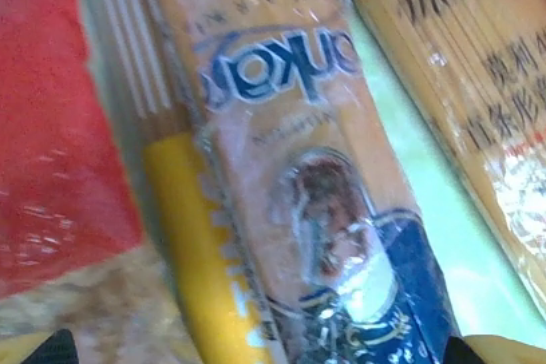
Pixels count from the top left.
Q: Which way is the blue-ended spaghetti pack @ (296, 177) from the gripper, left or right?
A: Right.
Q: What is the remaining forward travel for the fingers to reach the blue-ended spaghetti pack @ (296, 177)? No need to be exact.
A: 0.08 m.
